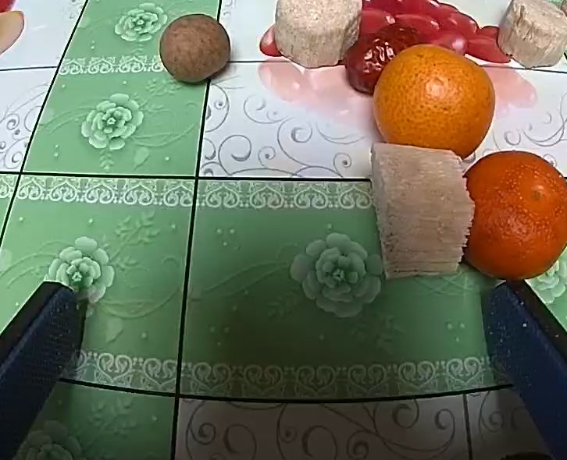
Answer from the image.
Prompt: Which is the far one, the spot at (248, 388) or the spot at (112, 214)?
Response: The spot at (112, 214).

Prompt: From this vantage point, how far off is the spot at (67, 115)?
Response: Approximately 5.7 inches.

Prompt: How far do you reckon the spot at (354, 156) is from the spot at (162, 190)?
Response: Approximately 2.2 inches.

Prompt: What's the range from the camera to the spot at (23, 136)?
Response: Approximately 5.6 inches.

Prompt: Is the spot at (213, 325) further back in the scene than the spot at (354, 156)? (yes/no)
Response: No.

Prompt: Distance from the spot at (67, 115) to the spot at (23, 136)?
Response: Approximately 0.7 inches.

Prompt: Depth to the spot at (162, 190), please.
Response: Approximately 5.2 inches.

